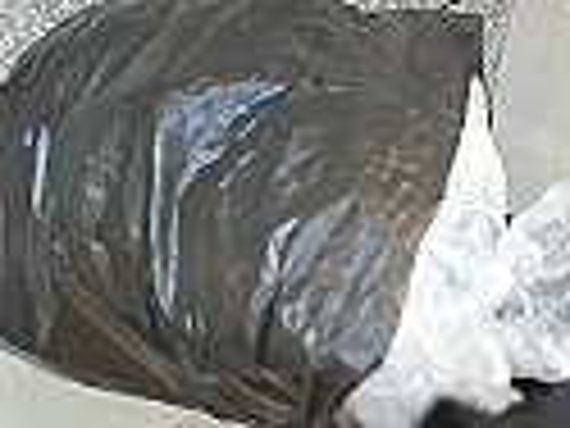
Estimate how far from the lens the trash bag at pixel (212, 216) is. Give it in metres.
Estimated at 0.151 m.
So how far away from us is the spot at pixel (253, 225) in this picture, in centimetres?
Looks like 14.5 cm.
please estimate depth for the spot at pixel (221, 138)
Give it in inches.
It's 6.2 in away.
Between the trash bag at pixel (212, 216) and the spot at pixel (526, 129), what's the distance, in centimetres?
They're about 108.8 cm apart.
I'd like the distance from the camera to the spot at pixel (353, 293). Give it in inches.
It's 5.2 in away.
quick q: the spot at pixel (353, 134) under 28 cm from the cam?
yes
